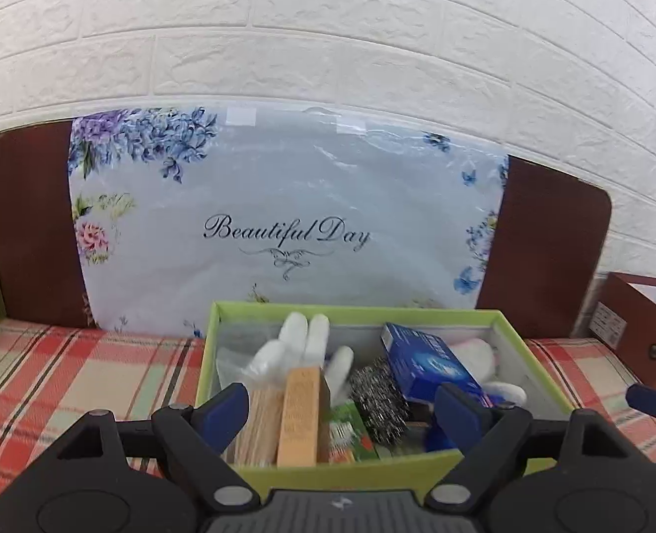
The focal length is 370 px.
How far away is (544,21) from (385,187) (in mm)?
310

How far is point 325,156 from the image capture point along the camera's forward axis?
352mm

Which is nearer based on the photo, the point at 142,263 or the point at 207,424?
the point at 207,424

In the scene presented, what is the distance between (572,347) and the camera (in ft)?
1.459

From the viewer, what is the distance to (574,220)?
1.356 ft

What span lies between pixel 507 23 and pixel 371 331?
384 millimetres

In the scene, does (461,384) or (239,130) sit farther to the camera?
(239,130)

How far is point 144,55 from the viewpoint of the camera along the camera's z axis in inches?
11.92

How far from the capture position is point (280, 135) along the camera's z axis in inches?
13.33

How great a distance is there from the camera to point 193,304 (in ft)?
1.303

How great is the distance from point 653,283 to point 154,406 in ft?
2.682

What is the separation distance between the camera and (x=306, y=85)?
0.341 m

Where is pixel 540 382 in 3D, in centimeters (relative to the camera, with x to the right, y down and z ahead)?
(18.2, 9.6, 26.6)

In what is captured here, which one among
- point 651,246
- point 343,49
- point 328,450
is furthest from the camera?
point 651,246

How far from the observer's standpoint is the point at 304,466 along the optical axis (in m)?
0.181

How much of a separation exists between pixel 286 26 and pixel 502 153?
0.897 ft

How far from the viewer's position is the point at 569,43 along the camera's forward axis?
0.333 metres

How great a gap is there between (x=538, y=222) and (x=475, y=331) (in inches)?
7.02

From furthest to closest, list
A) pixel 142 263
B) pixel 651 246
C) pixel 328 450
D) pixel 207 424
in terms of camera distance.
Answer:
pixel 651 246, pixel 142 263, pixel 328 450, pixel 207 424

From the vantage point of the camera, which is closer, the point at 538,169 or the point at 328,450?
the point at 328,450

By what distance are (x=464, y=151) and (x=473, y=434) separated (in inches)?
13.26

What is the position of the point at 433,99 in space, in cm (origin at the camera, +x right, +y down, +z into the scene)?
(11.2, -18.3, 35.9)

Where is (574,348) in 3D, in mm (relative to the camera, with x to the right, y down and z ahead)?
(363, 114, 445)
